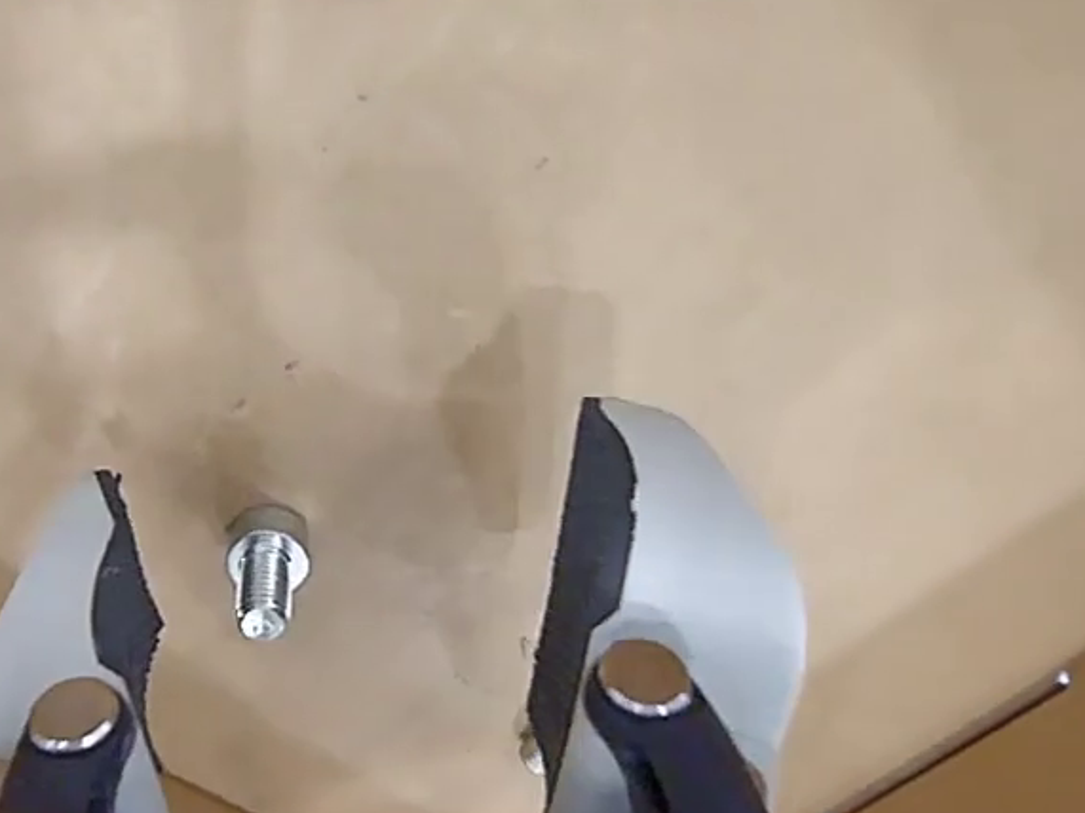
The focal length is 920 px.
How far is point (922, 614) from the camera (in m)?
0.162
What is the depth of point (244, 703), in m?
0.161
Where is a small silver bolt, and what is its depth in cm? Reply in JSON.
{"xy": [266, 536], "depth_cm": 13.5}
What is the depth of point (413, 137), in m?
0.111
